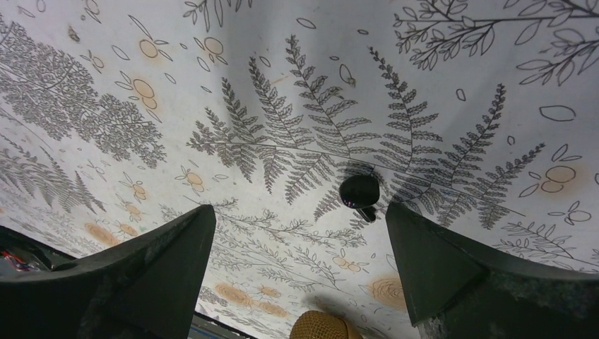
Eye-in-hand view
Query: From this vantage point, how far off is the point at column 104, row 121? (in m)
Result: ~0.178 m.
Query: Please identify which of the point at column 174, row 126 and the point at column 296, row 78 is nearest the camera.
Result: The point at column 296, row 78.
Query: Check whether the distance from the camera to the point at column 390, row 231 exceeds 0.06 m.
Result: Yes.
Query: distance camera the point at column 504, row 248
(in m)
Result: ~0.144 m.
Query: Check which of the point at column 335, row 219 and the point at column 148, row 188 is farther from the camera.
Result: The point at column 148, row 188.
